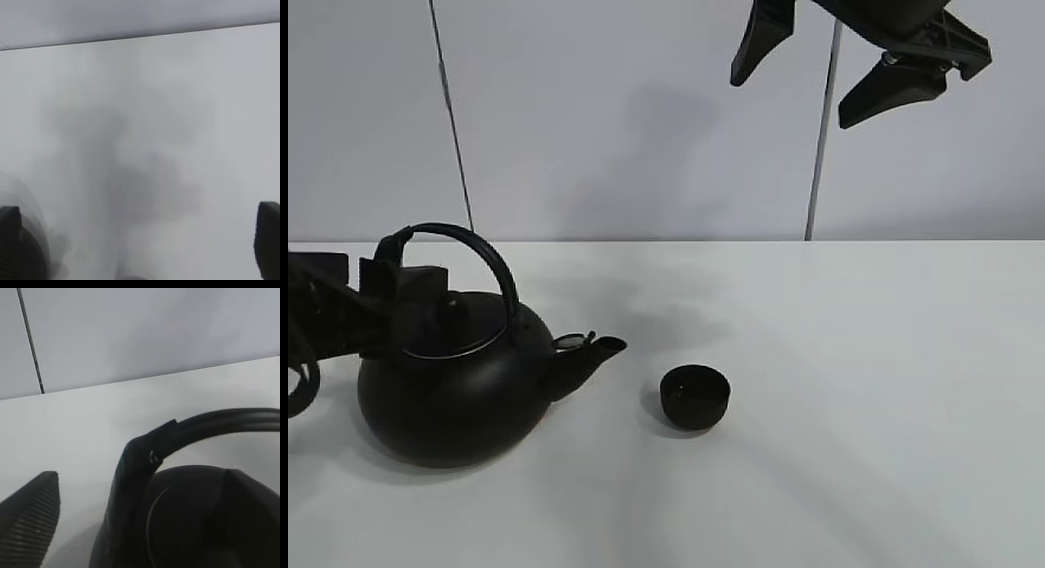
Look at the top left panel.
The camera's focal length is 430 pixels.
**Question:** In terms of depth, which comes first from the camera: the surface at x=37, y=134 or the surface at x=225, y=212?
**Answer:** surface at x=225, y=212

**Question:** Let me know the depth of the surface at x=112, y=263. Measure in cm. Just the number.
**Answer:** 42.3

**Question:** Let me check the distance from the surface at x=225, y=212 to the surface at x=37, y=134. Measure in cm. Just the number.
**Answer:** 23.3

**Question:** I'm checking: the surface at x=147, y=120 further than 30 centimetres from the camera? Return a boolean.
**Answer:** true

